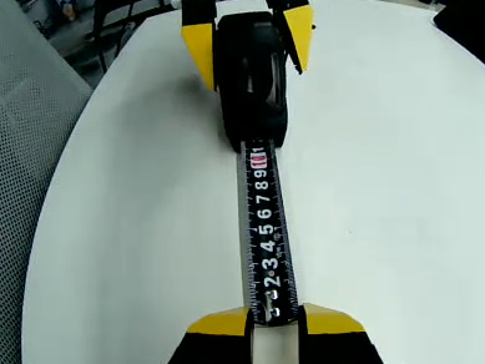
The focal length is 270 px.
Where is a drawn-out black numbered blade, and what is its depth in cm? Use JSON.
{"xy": [271, 273], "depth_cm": 13.3}
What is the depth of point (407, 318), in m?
0.119
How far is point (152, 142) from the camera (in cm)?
20.2
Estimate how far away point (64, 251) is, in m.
0.146
